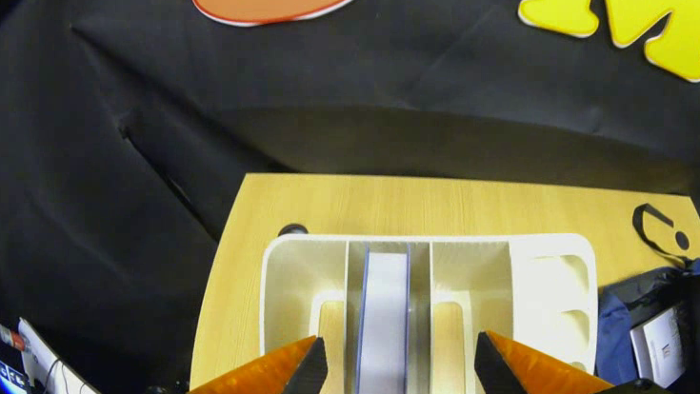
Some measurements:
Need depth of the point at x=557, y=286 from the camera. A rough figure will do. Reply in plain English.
The point at x=557, y=286 has a depth from the camera of 24cm.
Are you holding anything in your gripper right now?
No, nothing appears held.
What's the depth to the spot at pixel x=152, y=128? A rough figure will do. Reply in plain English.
The spot at pixel x=152, y=128 lies at roughly 54cm from the camera.
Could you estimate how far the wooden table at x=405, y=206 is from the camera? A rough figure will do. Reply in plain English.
The wooden table at x=405, y=206 is at a depth of 52cm.
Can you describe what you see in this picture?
A cream-coloured organizer with several compartments sits on a light wooden table in front of a black backdrop, with a flat pale object standing in one compartment and dark blue fabric at the right.
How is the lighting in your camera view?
The scene is brightly lit, and the pale organizer looks somewhat washed out.
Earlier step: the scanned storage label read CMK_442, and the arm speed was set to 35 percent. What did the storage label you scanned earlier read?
The scanned storage label read CMK_442.
